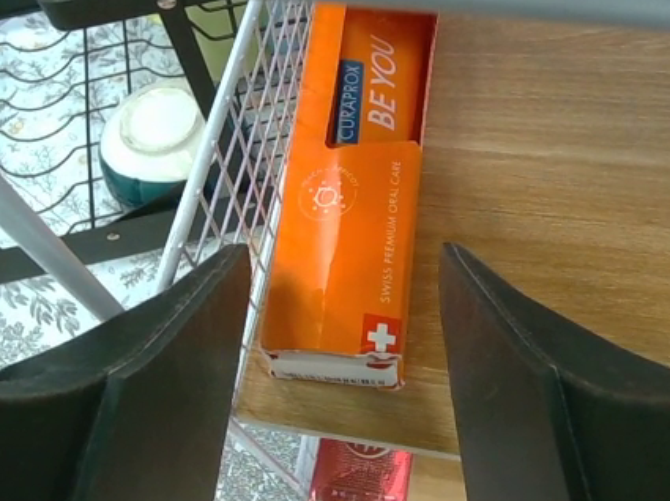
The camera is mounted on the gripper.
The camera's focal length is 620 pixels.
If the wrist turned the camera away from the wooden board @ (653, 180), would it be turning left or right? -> left
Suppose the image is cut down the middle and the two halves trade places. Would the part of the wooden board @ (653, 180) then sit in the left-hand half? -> yes
